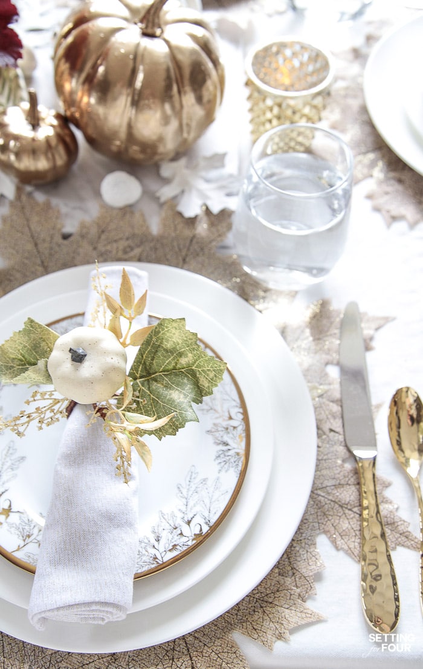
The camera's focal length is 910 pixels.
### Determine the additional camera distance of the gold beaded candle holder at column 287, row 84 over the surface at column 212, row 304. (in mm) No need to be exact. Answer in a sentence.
The gold beaded candle holder at column 287, row 84 sits deeper in the scene than the surface at column 212, row 304, by 112 mm.

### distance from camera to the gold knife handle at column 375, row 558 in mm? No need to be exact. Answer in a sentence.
Relative to the camera, the gold knife handle at column 375, row 558 sits at a depth of 583 mm.

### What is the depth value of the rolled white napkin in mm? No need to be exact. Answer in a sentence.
Looking through the camera, the rolled white napkin is about 544 mm away.

